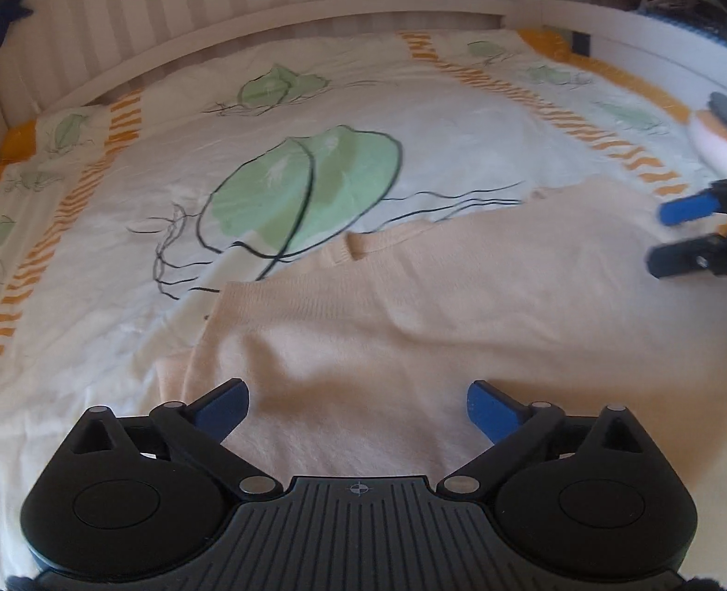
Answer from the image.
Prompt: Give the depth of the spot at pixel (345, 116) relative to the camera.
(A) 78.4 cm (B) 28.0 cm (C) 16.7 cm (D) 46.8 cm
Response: (D)

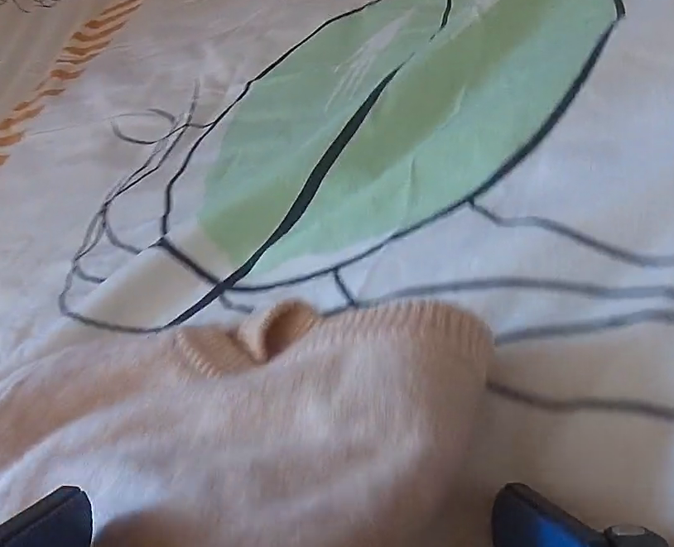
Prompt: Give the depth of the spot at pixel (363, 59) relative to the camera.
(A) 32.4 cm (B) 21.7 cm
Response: (A)

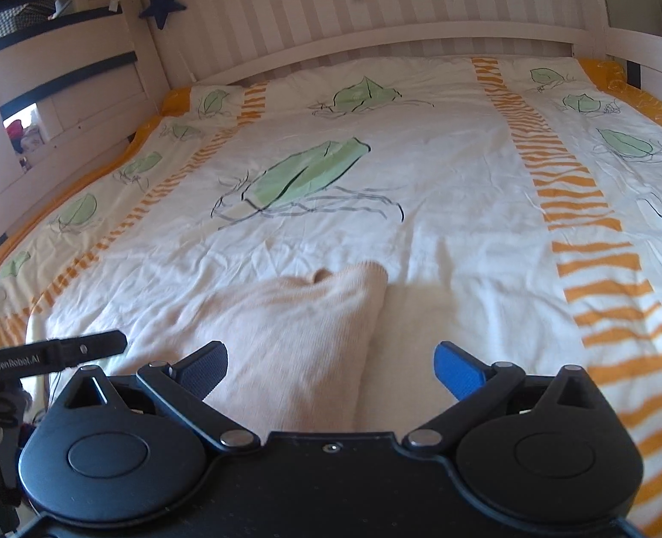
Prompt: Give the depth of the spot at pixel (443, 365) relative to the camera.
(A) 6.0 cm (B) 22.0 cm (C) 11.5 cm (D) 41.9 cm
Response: (C)

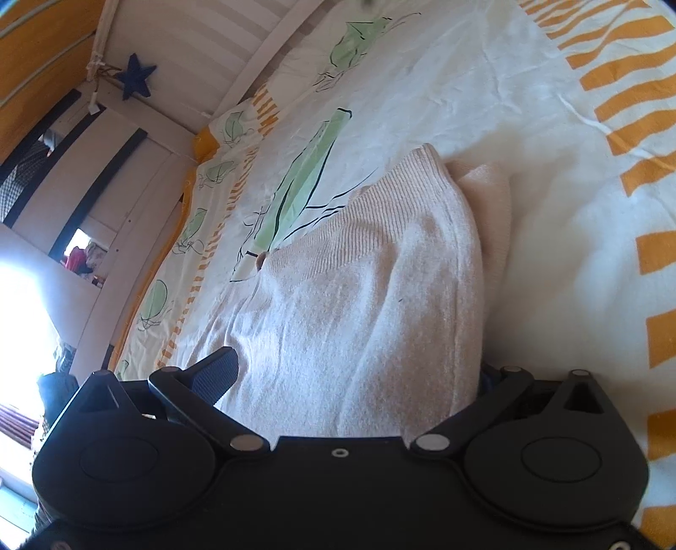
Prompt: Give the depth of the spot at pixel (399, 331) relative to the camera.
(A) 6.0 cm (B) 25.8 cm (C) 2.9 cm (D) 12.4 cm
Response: (D)

